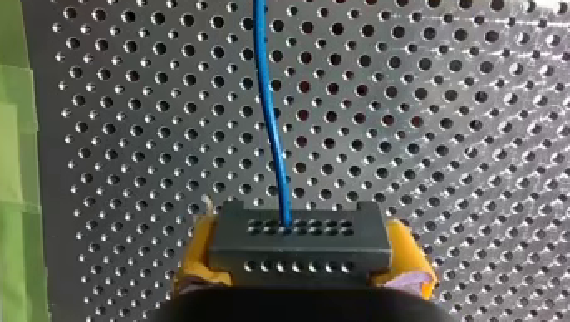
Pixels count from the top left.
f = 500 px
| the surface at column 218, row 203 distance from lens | 0.382 m. |
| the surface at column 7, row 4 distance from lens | 0.343 m. |
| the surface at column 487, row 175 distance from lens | 0.358 m. |
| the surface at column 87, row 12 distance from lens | 0.341 m. |
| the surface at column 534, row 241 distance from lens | 0.374 m. |
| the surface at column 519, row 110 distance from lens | 0.341 m. |
